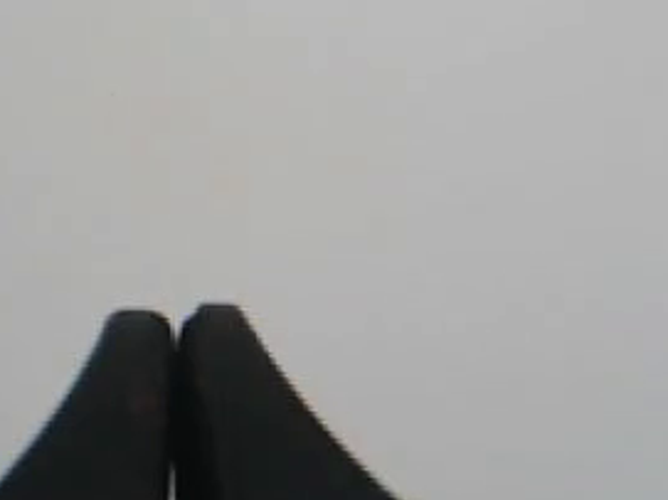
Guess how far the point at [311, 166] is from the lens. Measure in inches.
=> Roughly 17.3 inches
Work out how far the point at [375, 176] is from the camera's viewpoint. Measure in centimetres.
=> Roughly 43.7 centimetres
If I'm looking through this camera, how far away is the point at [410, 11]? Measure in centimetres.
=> Roughly 52.8 centimetres
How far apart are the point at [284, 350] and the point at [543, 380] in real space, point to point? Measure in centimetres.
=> Roughly 7.5 centimetres
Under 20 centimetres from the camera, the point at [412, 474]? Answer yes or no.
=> No
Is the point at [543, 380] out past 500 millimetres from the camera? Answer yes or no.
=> No
